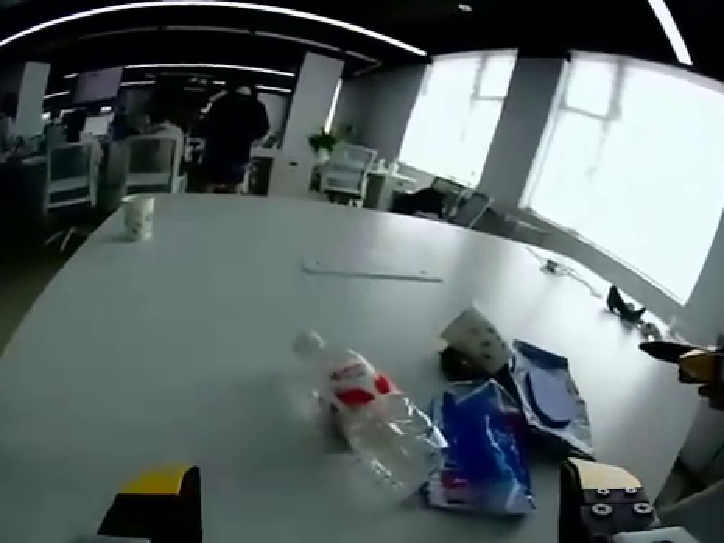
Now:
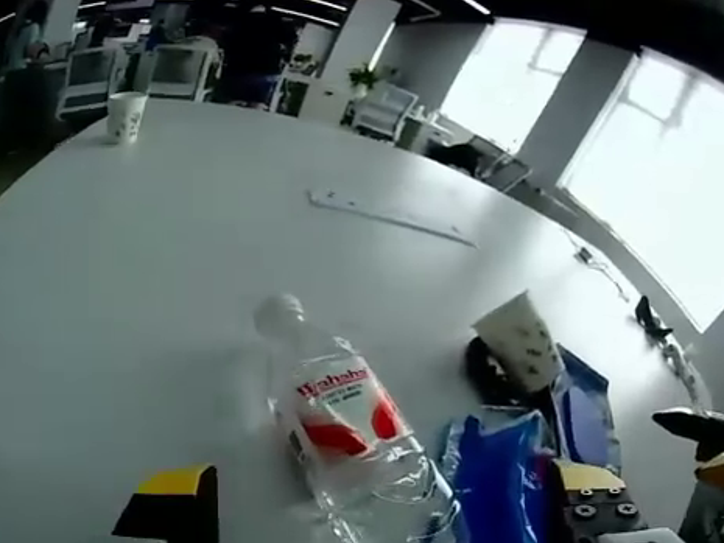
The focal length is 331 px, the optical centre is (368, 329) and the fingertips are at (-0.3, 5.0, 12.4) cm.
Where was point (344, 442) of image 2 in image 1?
[361, 397]
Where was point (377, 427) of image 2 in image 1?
[378, 386]
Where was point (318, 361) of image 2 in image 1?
[339, 361]
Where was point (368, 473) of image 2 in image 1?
[378, 413]
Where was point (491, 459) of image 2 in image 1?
[466, 417]
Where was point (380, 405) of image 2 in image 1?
[379, 377]
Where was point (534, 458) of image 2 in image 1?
[501, 415]
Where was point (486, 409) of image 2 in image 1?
[455, 385]
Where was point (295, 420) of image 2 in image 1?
[331, 395]
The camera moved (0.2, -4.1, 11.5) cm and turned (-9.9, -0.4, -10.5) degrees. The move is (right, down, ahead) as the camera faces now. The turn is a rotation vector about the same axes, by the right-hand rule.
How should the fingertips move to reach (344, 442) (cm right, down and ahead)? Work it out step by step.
In image 1: (361, 397)
Lens distortion: small
With the camera's turn undone = (361, 397) rotated by (9.9, 0.4, 10.5) degrees = (357, 337)
Parallax in y = 337 - 442 = -105 px
Pixels from centre = 337 - 329 = 8 px
Depth = (focal length · move down - pixels from centre · move ahead) / parallax = (331 · (-4.1) - 8 · 11.5) / (-105) = (-1357.1 - 92) / (-105) = -1449.1 / (-105) = 13.8 cm
Right of the camera ≈ -1.0 cm
Down from the camera ≈ 5.0 cm
Offset = (right, down, depth) - fingertips = (-1.0, 5.0, 13.8) - (-0.3, 5.0, 12.4) = (-0.7, 0.0, 1.4) cm
Would the fingertips close on that exact spot? maybe
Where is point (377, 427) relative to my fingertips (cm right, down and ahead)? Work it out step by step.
In image 1: (378, 386)
Lens distortion: small
With the camera's turn undone = (378, 386) rotated by (9.9, 0.4, 10.5) degrees = (375, 330)
Parallax in y = 330 - 427 = -97 px
Pixels from centre = 330 - 329 = 1 px
Depth = (focal length · move down - pixels from centre · move ahead) / parallax = (331 · (-4.1) - 1 · 11.5) / (-97) = (-1357.1 - 11.5) / (-97) = -1368.6 / (-97) = 14.1 cm
Right of the camera = (x - centre x) · depth / focal length = (377 - 368) · 14.1 / 331 = 0.4 cm
Down from the camera = (y - centre y) · depth / focal length = (427 - 329) · 14.1 / 331 = 4.2 cm
Offset = (right, down, depth) - fingertips = (0.4, 4.2, 14.1) - (-0.3, 5.0, 12.4) = (0.7, -0.8, 1.7) cm
Would the fingertips close on that exact spot? no
